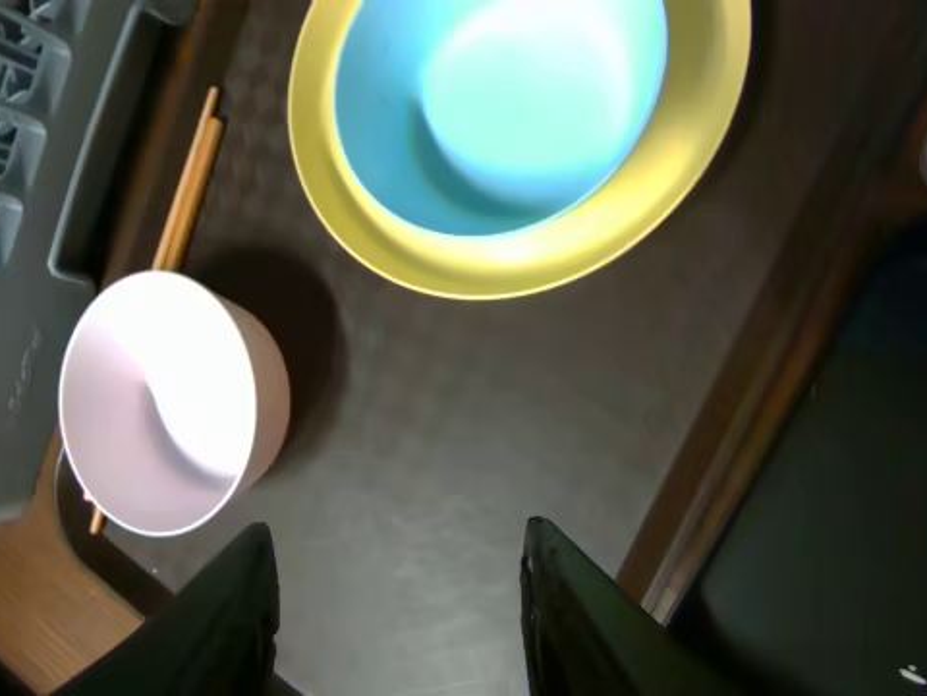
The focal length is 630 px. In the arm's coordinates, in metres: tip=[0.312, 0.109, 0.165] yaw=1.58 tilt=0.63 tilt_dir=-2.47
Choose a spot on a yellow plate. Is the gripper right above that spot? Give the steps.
Yellow plate: at (493, 267)
Going straight down, the gripper lands at: (562, 454)
Gap right in the image ≈ -0.025 m
Gap up in the image ≈ 0.074 m
Image right, in the arm's axes = (cos(yaw), sin(yaw)) = (cos(1.58), sin(1.58)) = (-0.009, 1.000)
Image up, in the arm's axes = (-sin(yaw), cos(yaw)) = (-1.000, -0.009)
Move = gap right × image right + gap up × image up = -0.025 × (-0.009, 1.000) + 0.074 × (-1.000, -0.009) = (-0.074, -0.026) m
Goal = tip + move = (0.312, 0.109) + (-0.074, -0.026) = (0.238, 0.083) m
Length of the move = √((-0.074)² + (-0.026)²) = 0.078 m
Lined up (within 0.02 m)? 0.078 ≥ 0.02, so no
